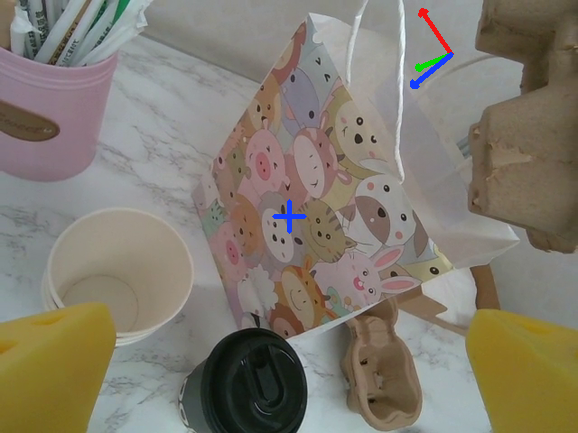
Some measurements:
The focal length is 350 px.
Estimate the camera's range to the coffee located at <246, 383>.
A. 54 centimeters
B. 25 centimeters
B.
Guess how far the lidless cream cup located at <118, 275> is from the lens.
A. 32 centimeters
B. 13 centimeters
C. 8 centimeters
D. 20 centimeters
A.
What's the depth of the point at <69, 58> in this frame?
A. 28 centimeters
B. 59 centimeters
A.
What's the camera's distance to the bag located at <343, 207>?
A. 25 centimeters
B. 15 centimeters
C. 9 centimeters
A.
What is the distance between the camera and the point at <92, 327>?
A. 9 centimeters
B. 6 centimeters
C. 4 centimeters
A.
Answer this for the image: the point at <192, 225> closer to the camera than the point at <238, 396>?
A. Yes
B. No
B.
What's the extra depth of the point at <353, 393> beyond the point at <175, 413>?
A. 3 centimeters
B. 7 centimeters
B.
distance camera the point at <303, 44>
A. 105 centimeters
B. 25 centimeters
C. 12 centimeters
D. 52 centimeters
B.
